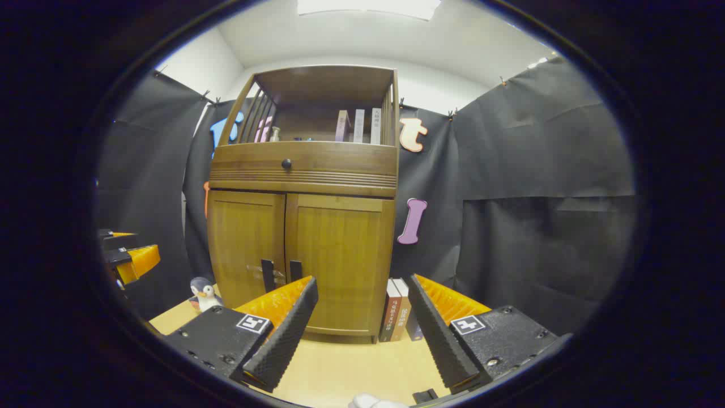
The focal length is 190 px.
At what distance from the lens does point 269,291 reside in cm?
40.3

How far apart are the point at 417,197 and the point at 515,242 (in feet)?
2.105

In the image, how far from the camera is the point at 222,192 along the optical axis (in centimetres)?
40.4

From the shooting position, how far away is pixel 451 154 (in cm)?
107.3

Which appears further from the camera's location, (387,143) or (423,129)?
(423,129)

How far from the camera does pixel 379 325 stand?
0.477m

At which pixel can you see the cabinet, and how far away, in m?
(303, 249), 0.441 m

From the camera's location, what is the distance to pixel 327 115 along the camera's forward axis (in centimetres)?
81.5

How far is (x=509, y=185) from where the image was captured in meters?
0.641

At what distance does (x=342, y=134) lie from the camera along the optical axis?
676mm

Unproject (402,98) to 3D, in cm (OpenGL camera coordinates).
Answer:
(27.1, 88.2, -103.8)

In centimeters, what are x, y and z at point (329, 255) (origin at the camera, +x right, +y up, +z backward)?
(-8.8, -13.7, -44.7)

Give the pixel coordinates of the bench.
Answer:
(334, 368)

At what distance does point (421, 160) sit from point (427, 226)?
47.0cm

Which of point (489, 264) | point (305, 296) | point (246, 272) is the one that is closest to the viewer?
point (305, 296)

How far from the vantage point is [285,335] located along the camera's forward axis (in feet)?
0.216

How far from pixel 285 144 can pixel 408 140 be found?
2.757 ft

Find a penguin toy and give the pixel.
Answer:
(203,292)

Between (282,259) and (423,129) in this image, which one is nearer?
(282,259)

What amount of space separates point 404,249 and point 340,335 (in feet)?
2.216
